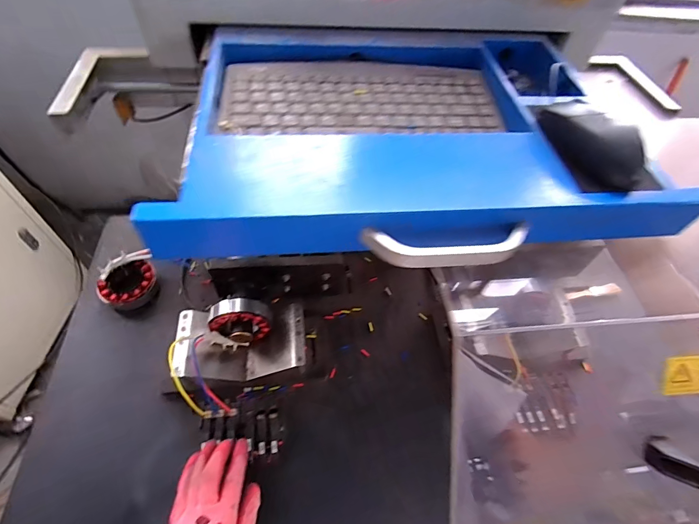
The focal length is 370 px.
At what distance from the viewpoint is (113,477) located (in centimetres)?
48.2

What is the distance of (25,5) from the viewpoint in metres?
1.165

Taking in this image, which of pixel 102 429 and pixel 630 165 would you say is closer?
pixel 630 165

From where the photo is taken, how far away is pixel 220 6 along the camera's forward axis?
0.427m

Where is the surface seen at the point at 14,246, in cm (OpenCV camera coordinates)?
(-99.6, -4.6, 111.2)

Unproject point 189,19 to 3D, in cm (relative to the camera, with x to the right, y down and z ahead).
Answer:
(-18.5, -28.0, 43.1)

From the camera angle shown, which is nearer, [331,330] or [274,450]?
[274,450]

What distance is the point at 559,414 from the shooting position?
1.745ft

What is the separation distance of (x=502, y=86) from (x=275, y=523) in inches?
22.95

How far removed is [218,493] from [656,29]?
164.8 cm

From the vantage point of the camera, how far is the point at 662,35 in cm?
115.7

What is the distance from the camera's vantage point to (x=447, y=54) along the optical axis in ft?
1.487

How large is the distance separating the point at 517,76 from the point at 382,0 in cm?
20.1

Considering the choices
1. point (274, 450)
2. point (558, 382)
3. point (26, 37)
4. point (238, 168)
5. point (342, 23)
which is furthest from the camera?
point (26, 37)

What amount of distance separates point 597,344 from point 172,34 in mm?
745

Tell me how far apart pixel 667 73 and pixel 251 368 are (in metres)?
1.589

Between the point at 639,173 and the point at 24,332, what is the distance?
1.541 meters

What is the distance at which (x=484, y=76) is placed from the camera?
43.9 centimetres

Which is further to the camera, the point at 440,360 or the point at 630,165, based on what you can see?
the point at 440,360

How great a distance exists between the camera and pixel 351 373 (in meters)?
0.579

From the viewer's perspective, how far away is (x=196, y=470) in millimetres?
430

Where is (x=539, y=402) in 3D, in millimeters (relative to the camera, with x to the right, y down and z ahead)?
(276, 205, 543)

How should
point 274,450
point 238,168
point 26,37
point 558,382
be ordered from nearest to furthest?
point 238,168 < point 274,450 < point 558,382 < point 26,37
